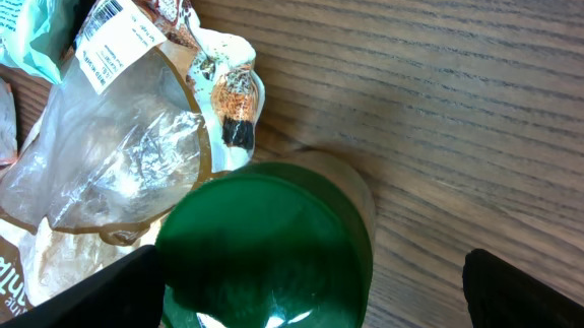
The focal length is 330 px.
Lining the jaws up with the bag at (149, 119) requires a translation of 0.08 meters to the left and 0.02 meters up.
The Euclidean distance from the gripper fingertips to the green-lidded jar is 0.02 meters.
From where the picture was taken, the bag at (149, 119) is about 0.15 meters away.
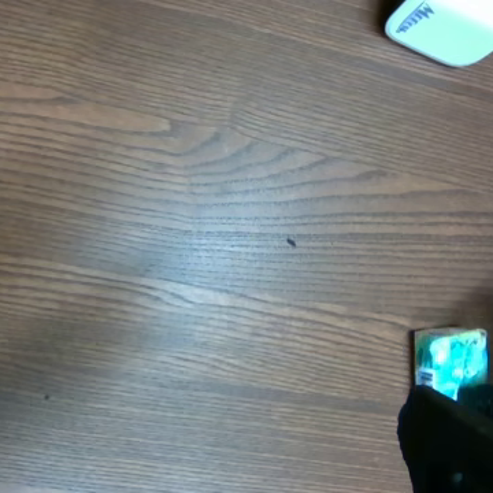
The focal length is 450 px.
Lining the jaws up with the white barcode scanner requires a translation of 0.21 meters to the right and 0.07 meters up.
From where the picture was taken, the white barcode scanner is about 0.34 meters away.
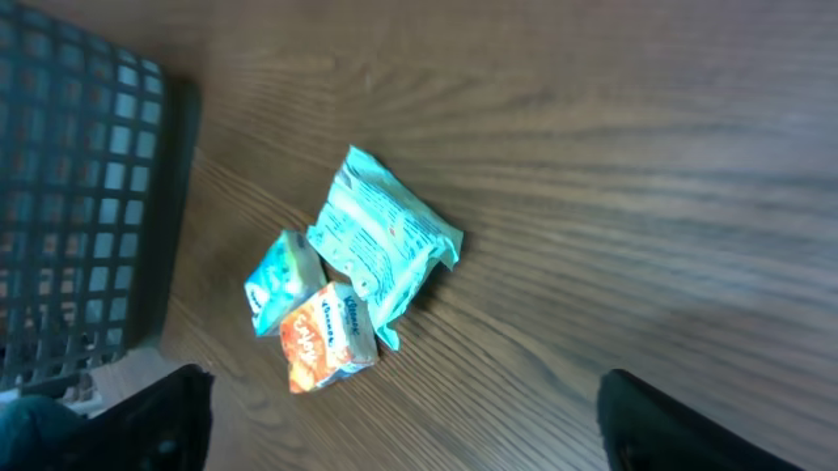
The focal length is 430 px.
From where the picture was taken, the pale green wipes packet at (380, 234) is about 0.24 meters away.
